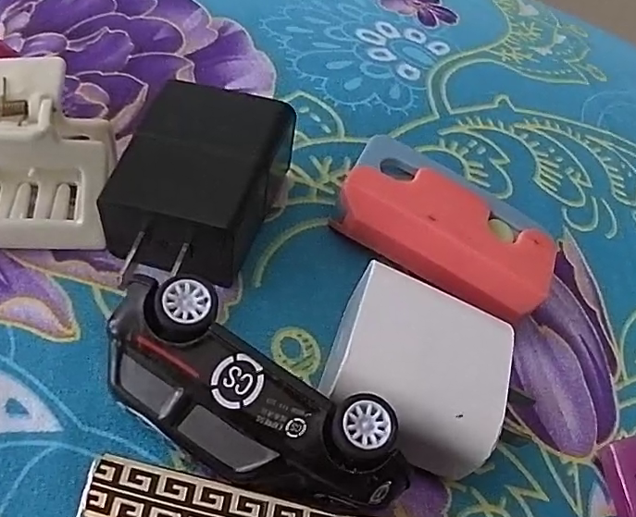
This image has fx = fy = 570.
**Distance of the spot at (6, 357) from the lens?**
12.5cm

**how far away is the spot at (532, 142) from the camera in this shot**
23.3cm

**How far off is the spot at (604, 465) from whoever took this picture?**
15.0cm

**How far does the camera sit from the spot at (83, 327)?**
13.6cm

